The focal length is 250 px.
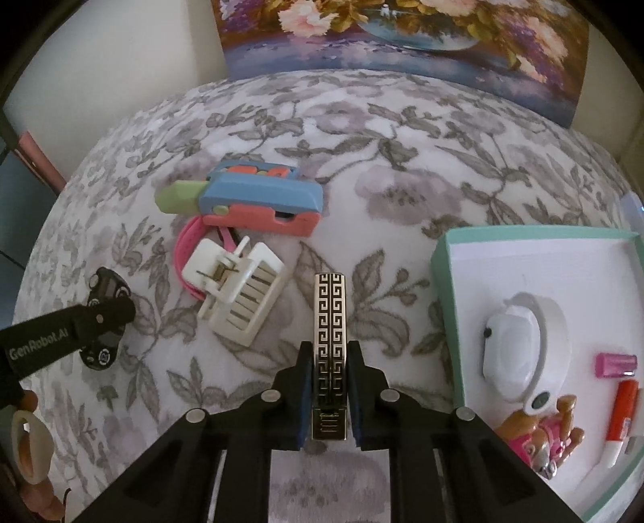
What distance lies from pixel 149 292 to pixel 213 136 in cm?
18.7

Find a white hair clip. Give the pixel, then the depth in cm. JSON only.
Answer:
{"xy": [238, 290], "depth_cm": 9.8}

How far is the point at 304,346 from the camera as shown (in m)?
0.113

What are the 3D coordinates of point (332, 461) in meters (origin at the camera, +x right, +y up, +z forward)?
(0.003, -0.093, 0.105)

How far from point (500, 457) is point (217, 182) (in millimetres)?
160

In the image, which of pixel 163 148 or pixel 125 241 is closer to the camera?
pixel 125 241

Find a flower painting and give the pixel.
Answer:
(402, 36)

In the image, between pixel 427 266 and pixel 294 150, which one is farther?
pixel 294 150

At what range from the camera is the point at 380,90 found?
223 mm

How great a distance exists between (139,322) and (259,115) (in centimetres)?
24.3

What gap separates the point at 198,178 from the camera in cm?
19.6

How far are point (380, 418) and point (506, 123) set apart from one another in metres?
0.330

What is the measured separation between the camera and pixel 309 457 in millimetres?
107

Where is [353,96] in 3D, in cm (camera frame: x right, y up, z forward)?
(3.1, 21.1, 22.0)

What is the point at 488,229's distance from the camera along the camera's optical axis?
0.109 m

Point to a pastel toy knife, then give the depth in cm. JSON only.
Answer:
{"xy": [257, 197], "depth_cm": 11.7}

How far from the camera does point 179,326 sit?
0.470 ft

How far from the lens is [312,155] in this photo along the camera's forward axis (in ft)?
0.603

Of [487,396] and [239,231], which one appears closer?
[487,396]

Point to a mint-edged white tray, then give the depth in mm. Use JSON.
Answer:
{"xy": [523, 250], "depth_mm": 125}

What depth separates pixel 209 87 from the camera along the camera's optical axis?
0.309m
